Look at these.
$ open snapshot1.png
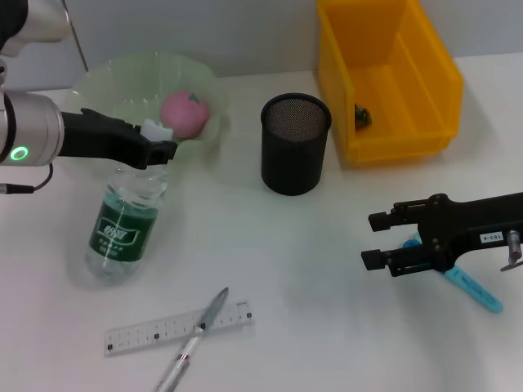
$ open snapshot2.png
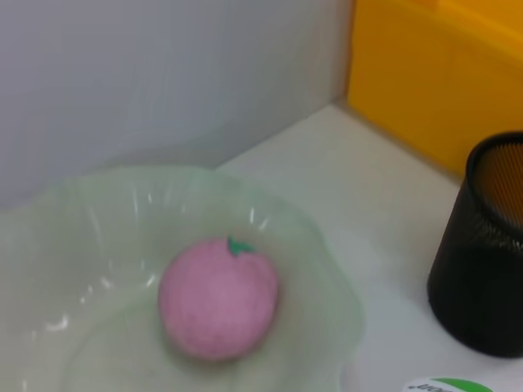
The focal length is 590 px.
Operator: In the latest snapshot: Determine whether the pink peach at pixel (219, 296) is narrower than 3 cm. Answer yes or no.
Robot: no
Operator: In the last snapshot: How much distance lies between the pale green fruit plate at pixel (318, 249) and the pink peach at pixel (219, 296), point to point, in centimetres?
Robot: 6.3 cm
